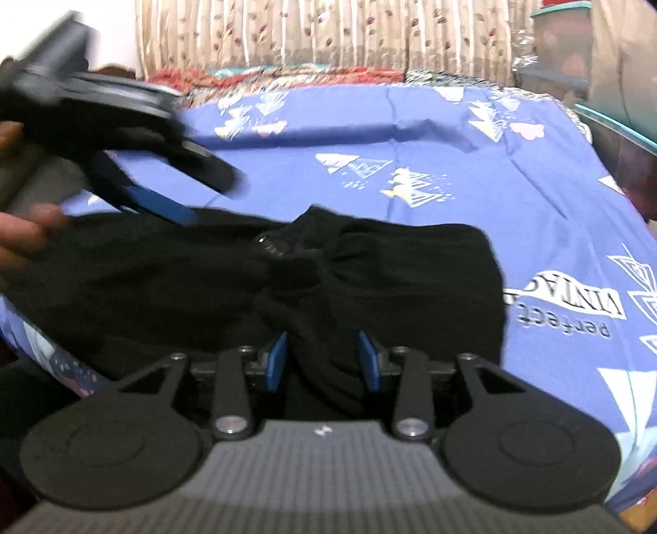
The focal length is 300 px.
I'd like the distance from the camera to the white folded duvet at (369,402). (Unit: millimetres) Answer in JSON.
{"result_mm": null}

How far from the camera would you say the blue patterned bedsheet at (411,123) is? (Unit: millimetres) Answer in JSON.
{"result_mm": 594}

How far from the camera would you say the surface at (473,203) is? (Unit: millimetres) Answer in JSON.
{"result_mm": 360}

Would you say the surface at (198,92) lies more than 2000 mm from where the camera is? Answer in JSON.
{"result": false}

